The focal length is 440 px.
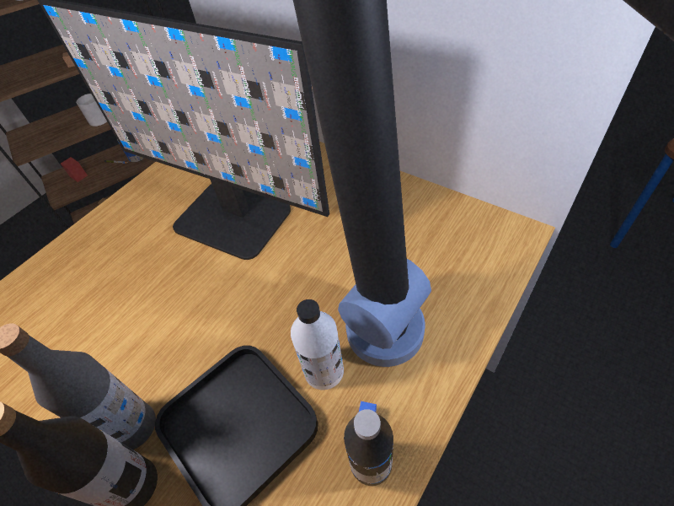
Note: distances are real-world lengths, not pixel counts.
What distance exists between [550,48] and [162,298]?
30.93 inches

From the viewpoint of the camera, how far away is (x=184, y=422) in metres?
0.696

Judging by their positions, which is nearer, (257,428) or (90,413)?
(90,413)

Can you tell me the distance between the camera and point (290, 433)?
0.672m

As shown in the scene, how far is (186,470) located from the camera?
0.637m

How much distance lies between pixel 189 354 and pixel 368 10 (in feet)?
2.057

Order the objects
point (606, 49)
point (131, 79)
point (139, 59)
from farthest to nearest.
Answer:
point (131, 79) > point (139, 59) > point (606, 49)

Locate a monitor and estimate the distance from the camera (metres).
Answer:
(205, 115), 0.738 metres

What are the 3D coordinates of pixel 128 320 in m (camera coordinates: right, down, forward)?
(-0.390, 0.125, 0.828)

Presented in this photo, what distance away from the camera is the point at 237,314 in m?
0.815

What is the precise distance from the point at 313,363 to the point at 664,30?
1.723 ft

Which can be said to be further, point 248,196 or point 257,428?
point 248,196

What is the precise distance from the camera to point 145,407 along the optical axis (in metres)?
0.679

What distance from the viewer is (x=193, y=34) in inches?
24.37

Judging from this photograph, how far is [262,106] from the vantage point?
25.98 inches

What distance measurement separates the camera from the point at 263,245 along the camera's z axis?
903 millimetres

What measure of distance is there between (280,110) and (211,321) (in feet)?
1.308

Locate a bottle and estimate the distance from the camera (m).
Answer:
[79, 388], 0.538 m

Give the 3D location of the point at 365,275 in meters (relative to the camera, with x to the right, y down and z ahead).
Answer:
(0.038, 0.030, 0.591)
